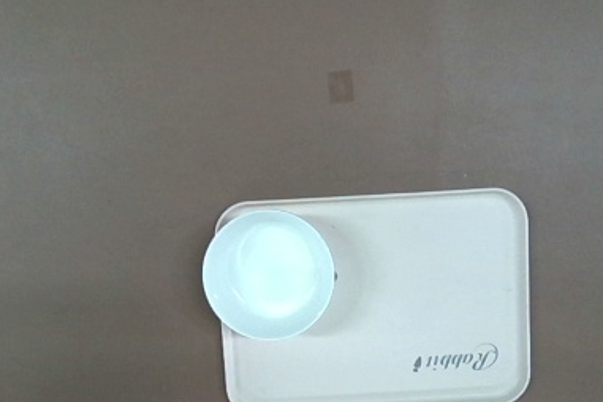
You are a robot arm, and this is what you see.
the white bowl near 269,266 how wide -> 120 mm
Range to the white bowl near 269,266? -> 591 mm
